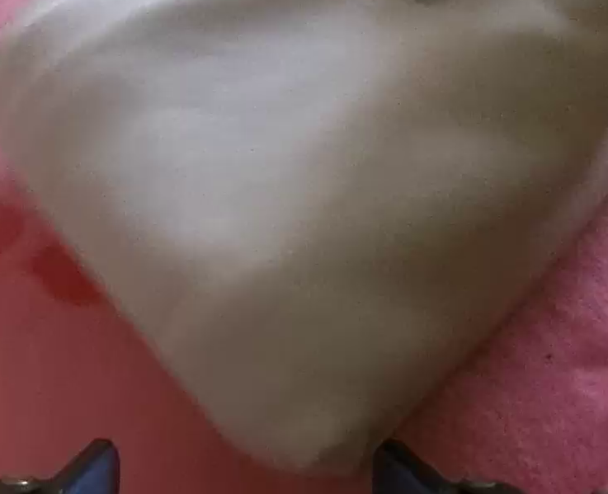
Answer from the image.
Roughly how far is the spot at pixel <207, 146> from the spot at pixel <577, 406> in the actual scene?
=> That's roughly 0.134 m.
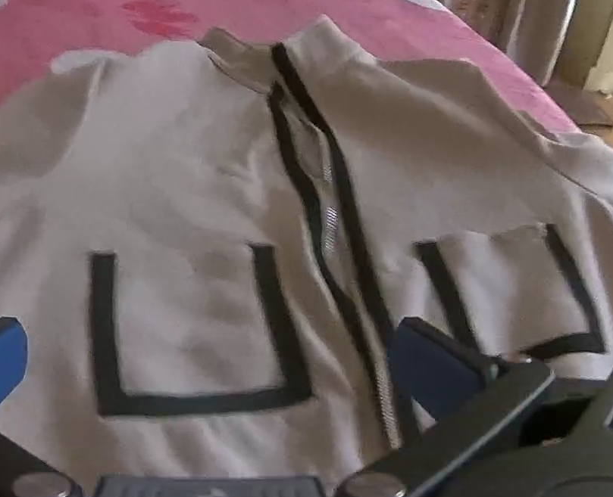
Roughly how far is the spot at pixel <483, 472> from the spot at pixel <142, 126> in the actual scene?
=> That's roughly 0.411 m.
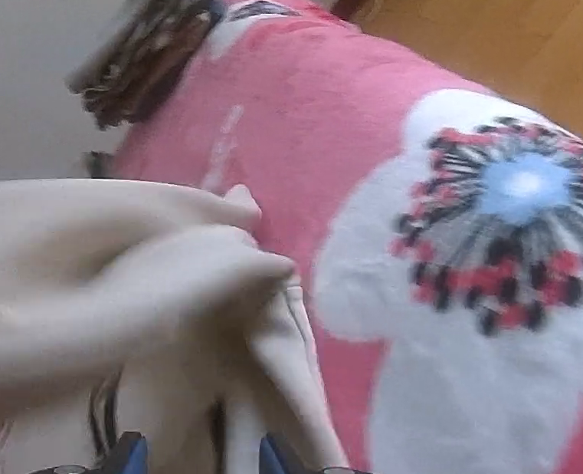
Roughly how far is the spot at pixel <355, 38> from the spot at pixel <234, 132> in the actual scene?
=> That's roughly 0.141 m.
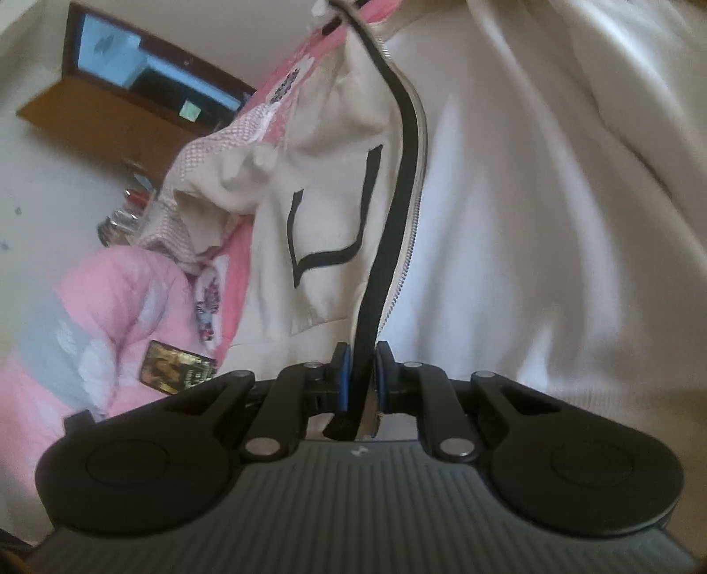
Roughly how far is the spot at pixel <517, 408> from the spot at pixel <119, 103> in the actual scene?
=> That's roughly 2.868 m.
